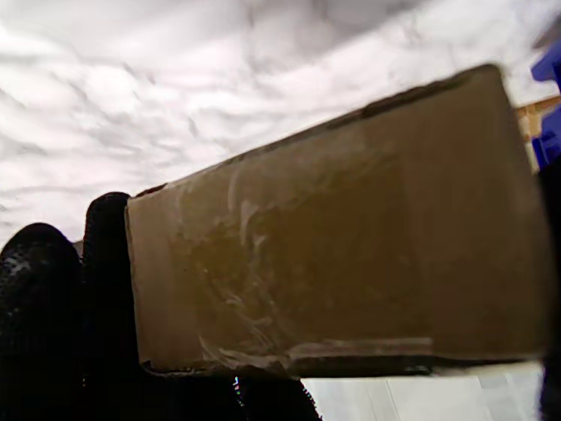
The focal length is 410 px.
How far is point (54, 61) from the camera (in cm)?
15.3
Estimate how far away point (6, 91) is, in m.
0.164
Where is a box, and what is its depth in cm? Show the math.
Location: (339, 235)
Opposite edges: (132, 264), (542, 208)
Apparent size = sqrt((542 - 132)**2 + (264 - 208)**2) = 414 px
True size ~ 7.5 cm
Distance = focal length * true size / apparent size = 410 * 7.5 / 414 = 7.4 cm
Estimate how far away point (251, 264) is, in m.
0.077
